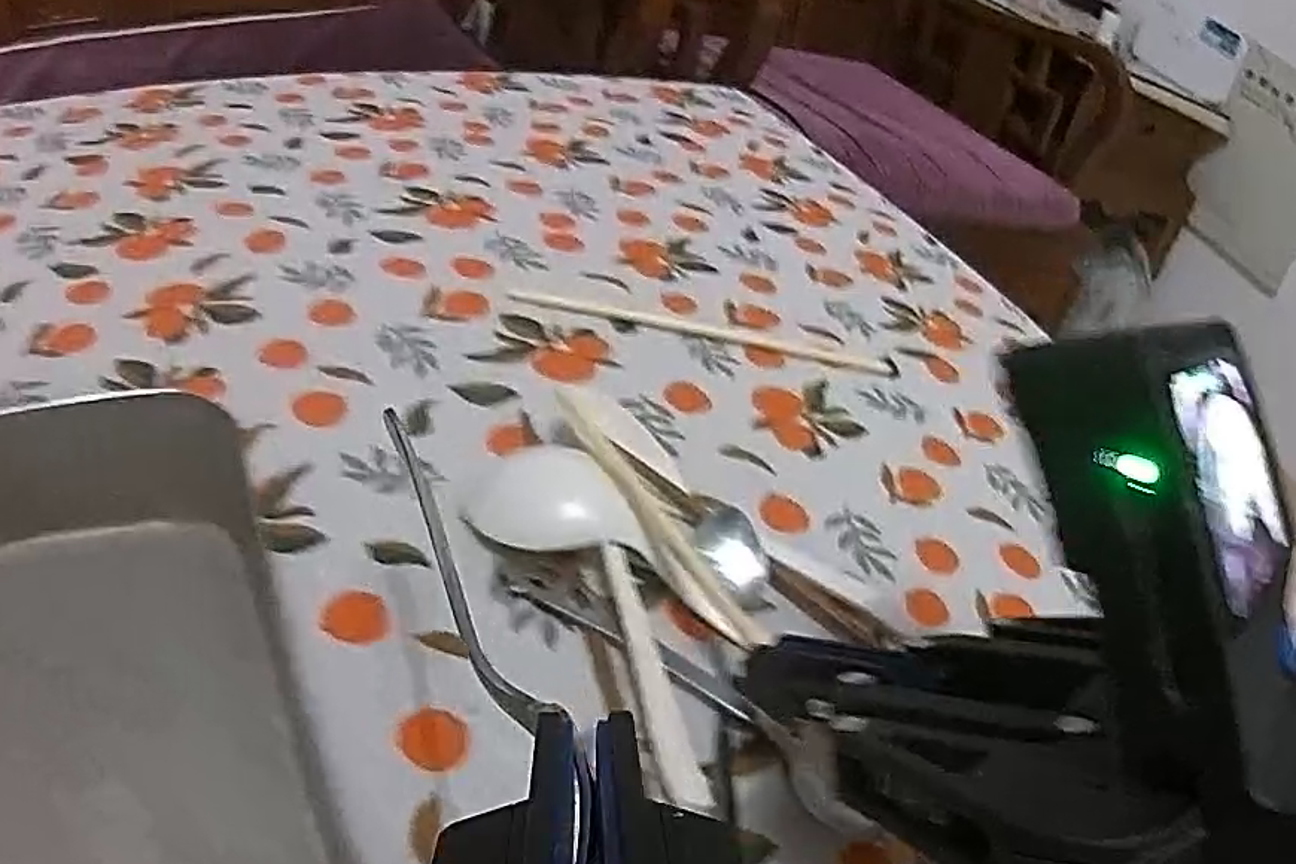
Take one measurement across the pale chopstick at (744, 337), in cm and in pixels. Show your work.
Actual span: about 19.9 cm
Endpoints: (512, 290), (896, 369)
Apparent span = sqrt((896 - 512)^2 + (369 - 290)^2) = 392 px
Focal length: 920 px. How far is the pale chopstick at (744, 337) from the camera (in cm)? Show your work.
Depth = focal length * actual span / apparent span = 920 * 19.9 / 392 = 46.7 cm
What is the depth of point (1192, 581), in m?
0.123
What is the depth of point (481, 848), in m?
0.095
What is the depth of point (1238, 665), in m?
0.120
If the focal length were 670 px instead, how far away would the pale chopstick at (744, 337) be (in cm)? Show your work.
Depth = focal length * actual span / apparent span = 670 * 19.9 / 392 = 34.0 cm
